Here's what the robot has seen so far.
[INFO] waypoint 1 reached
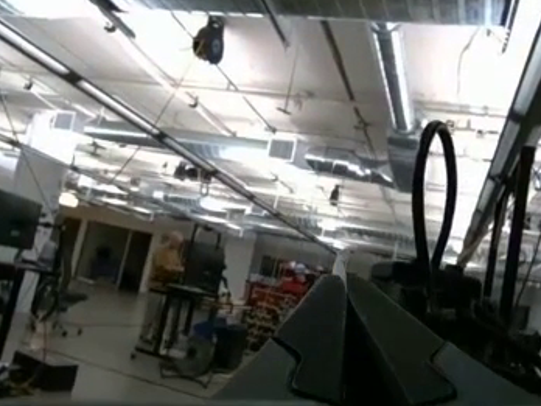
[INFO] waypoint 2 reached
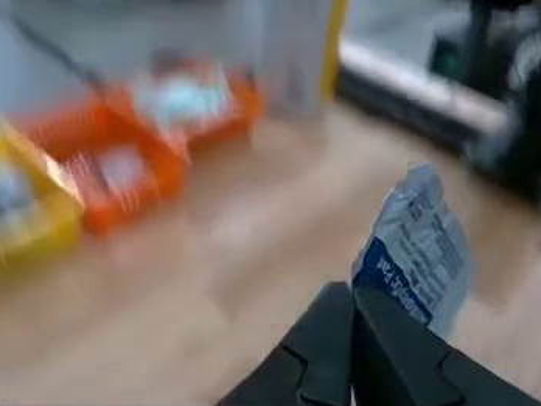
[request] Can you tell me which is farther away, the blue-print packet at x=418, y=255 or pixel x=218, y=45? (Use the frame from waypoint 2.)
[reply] pixel x=218, y=45
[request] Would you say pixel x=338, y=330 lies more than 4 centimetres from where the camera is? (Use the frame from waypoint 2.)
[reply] yes
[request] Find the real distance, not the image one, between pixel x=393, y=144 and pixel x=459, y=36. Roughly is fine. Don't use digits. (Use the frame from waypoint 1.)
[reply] one hundred thirty centimetres
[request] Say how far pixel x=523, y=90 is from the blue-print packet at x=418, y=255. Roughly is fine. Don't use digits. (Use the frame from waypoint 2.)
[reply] fifty centimetres
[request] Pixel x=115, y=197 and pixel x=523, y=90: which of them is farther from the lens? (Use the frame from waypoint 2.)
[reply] pixel x=523, y=90
